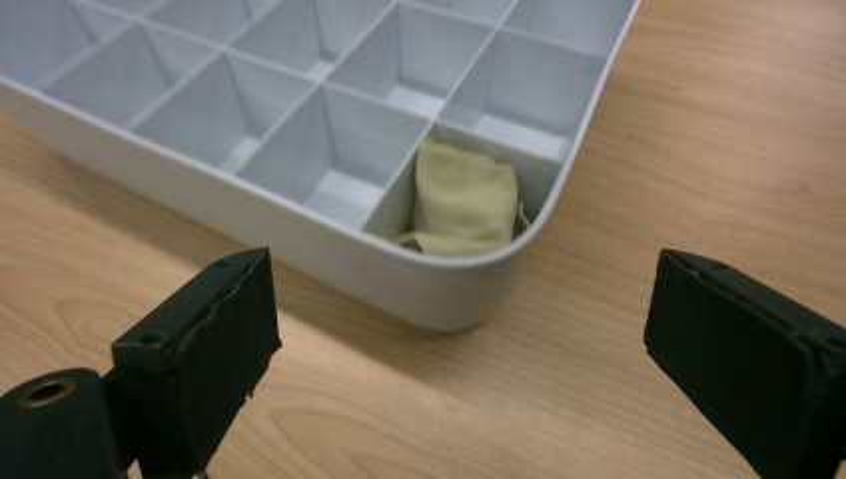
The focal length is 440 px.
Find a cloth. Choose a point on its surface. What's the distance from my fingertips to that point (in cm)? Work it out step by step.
Where the fingertips would meet: at (456, 264), depth: about 11.2 cm
Cloth: at (463, 204), depth: about 18.0 cm
Forward = object depth - fingertip depth = 18.0 - 11.2 = 6.8 cm
Right of the fingertips: about 0.8 cm
Down from the fingertips: about -2.1 cm
Total distance = sqrt(forward^2 + right^2 + down^2) = sqrt(6.8^2 + 0.8^2 + (-2.1)^2) = 7.2 cm
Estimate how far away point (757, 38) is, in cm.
31.0
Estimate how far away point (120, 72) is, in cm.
24.2
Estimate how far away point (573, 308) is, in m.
0.204
